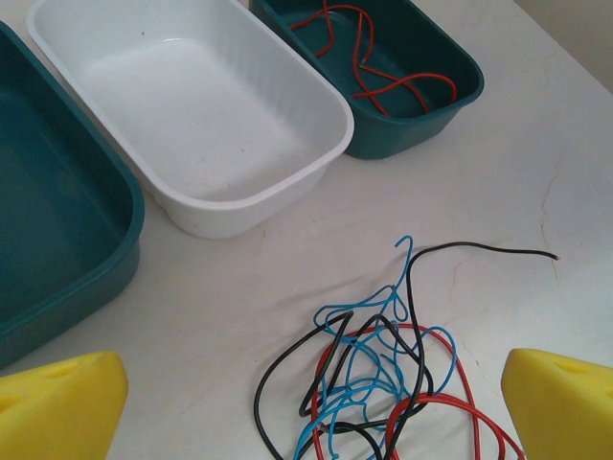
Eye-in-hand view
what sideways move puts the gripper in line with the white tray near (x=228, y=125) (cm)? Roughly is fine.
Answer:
left 7 cm
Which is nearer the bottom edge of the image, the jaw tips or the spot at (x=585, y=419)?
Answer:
the spot at (x=585, y=419)
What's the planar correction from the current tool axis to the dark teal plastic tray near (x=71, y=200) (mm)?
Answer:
left 174 mm and down 27 mm
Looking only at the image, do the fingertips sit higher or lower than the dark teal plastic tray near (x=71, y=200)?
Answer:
lower
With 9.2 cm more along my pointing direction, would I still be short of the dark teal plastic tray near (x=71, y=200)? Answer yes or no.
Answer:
yes
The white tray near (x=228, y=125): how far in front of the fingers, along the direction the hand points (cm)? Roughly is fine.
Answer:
28 cm
